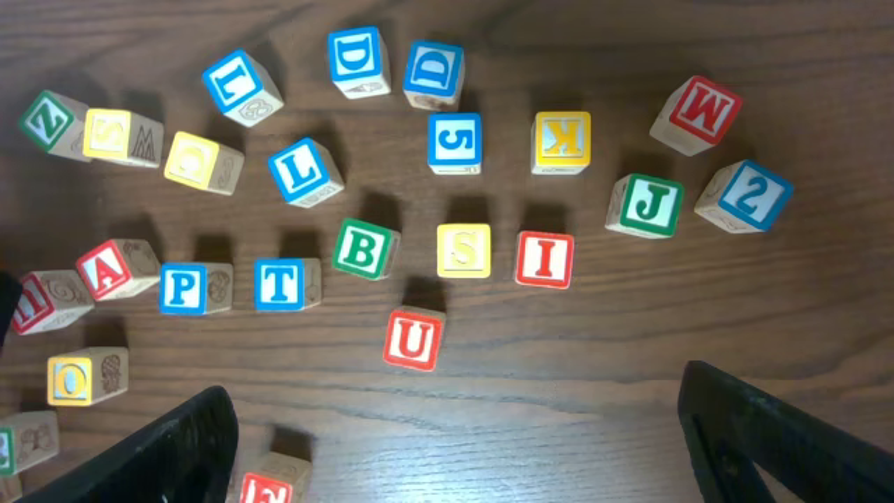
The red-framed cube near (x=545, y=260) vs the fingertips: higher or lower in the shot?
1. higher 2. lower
1.
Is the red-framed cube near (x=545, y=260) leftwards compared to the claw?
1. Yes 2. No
2.
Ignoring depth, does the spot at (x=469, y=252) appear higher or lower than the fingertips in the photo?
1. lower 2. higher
2.
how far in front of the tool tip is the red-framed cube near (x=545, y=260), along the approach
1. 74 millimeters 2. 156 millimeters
2.
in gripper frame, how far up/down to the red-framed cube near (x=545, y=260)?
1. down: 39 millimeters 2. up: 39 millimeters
1.
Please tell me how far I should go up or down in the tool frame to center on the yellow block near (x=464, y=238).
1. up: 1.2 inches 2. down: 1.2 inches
2.
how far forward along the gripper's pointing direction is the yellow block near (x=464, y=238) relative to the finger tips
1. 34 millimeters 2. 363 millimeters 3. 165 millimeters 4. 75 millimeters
3.
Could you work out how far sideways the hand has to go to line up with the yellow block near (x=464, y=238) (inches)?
Right: 0.4 inches
